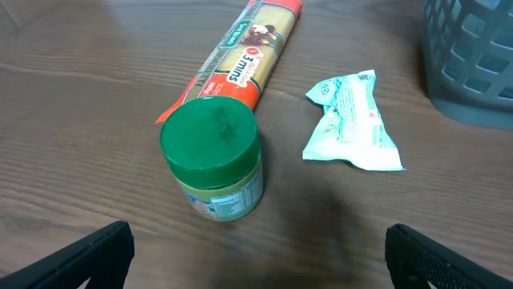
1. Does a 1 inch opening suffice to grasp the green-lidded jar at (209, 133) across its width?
No
